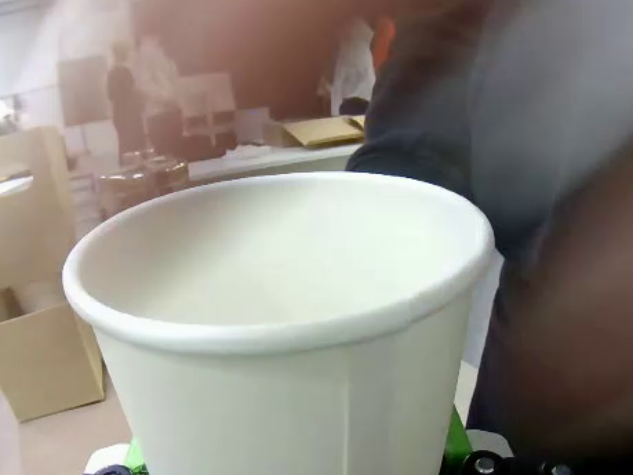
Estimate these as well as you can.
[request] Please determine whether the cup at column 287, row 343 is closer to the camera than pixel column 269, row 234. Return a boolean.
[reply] True
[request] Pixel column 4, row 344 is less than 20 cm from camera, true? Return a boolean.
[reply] False
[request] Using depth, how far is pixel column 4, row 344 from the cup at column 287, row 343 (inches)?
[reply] I'd say 14.3 in.
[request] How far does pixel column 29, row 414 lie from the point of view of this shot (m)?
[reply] Somewhere near 0.354 m.
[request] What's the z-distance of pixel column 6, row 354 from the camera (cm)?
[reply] Roughly 33.3 cm.
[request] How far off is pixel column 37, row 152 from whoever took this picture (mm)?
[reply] Its depth is about 386 mm.
